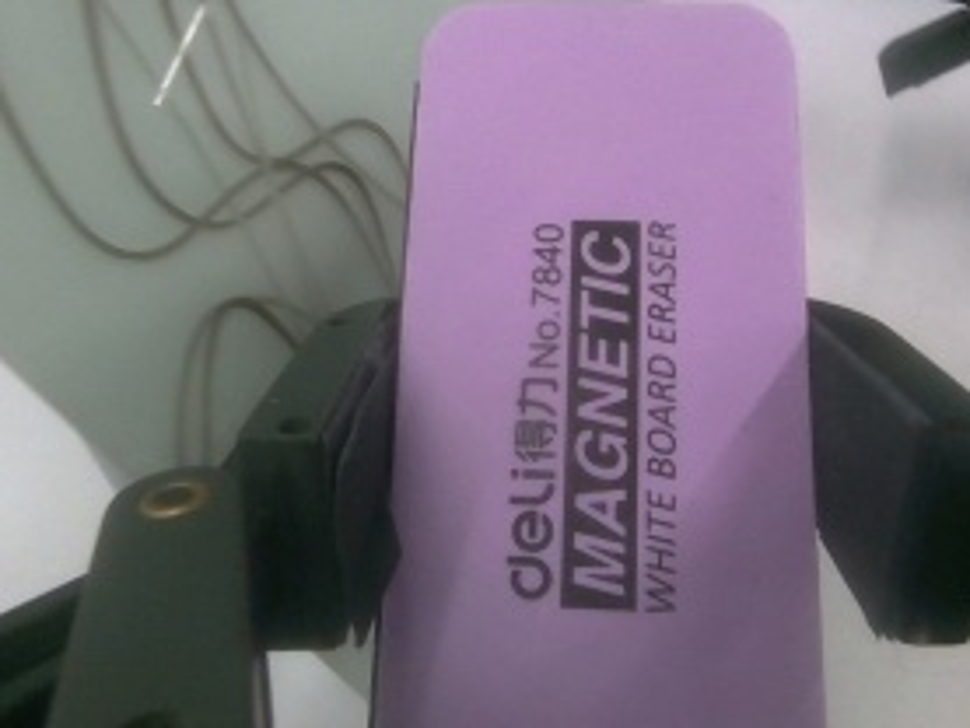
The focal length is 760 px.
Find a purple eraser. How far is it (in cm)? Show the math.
Location: (604, 596)
Endpoints: (400, 365), (803, 365)
Size in the image = 803 - 400 = 403 px
Actual size ≈ 4.7 cm
Depth = focal length × actual size / size in the image = 760 × 4.7 / 403 = 8.9 cm
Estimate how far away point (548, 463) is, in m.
0.09
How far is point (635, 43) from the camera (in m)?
0.10
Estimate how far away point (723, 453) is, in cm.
8.6
